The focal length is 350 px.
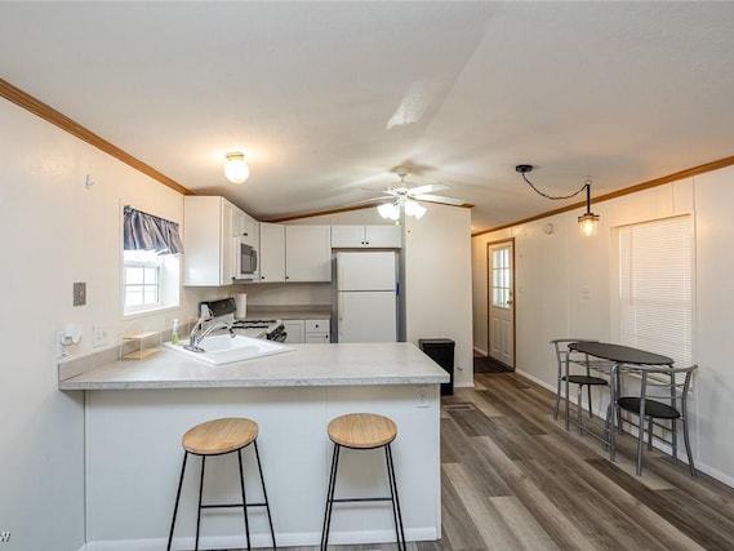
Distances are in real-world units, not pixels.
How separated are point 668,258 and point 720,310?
599 millimetres

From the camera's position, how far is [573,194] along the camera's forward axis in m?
3.55

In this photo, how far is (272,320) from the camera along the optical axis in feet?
13.2

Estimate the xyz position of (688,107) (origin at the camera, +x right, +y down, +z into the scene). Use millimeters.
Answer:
(1581, -830, 1810)

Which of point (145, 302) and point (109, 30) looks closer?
point (109, 30)

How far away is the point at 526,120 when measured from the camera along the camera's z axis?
6.73 feet

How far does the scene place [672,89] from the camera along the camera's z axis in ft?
5.42

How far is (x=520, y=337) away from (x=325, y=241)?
3.15 metres

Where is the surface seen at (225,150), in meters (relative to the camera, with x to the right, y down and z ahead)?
(-0.90, -0.79, 2.16)

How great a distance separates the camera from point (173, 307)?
2.72m

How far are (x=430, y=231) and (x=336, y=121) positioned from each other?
2.75 meters

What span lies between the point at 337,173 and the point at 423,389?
1.97 m

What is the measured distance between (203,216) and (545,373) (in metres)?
4.37

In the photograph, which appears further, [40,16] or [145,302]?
[145,302]

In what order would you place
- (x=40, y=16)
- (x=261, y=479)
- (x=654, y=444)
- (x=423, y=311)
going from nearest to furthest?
(x=40, y=16)
(x=261, y=479)
(x=654, y=444)
(x=423, y=311)

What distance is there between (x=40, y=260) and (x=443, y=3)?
191cm

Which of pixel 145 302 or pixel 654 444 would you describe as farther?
pixel 654 444

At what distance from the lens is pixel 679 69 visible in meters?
1.50

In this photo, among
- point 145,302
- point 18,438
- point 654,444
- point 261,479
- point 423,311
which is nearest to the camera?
point 18,438

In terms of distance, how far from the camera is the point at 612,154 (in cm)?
248

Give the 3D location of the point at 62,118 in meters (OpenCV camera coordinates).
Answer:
(-1.43, -0.74, 1.57)

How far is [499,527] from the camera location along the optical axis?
2.05 m

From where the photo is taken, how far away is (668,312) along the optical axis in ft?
10.0
